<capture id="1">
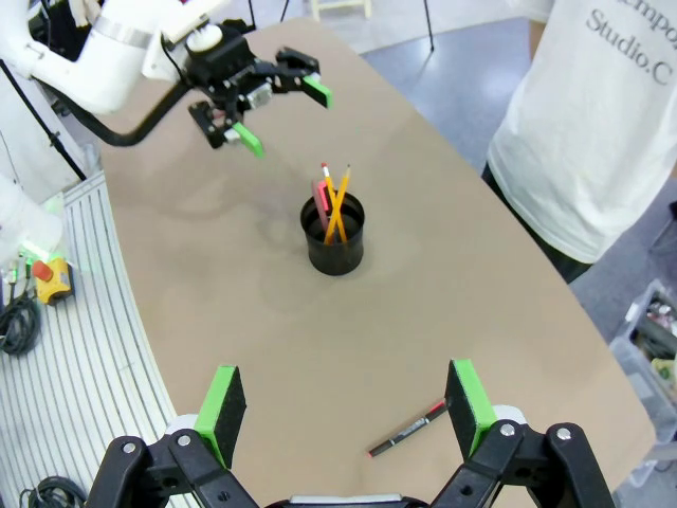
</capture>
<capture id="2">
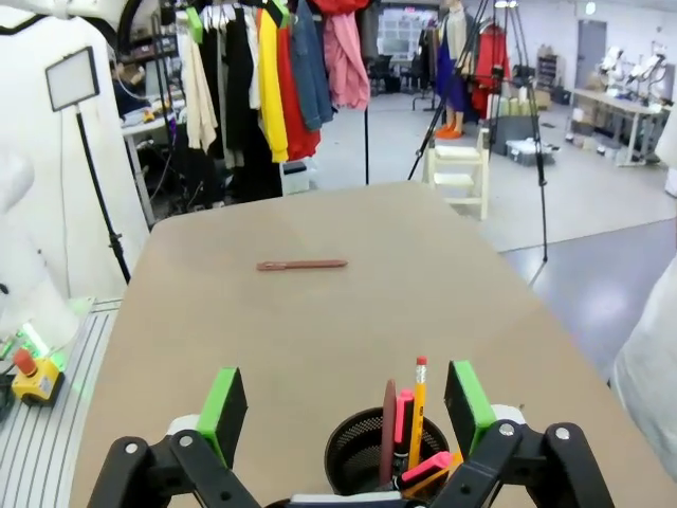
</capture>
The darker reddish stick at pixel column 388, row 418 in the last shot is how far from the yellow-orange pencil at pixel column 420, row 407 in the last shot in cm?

2.4 cm.

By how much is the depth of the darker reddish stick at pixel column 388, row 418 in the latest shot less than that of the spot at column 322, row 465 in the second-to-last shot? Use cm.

19.8 cm.

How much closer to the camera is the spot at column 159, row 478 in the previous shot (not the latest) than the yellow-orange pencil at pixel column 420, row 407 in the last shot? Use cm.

15.7 cm.

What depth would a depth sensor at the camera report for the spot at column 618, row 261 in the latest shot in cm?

205.6 cm.

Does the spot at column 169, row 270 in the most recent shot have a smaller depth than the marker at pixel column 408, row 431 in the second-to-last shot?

No.

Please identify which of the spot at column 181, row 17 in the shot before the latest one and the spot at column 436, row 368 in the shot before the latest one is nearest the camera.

The spot at column 181, row 17 in the shot before the latest one.

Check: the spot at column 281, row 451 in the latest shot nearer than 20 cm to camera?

No.

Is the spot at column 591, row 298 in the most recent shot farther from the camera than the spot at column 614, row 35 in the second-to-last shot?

Yes.

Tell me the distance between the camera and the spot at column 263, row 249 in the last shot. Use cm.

64.7 cm.

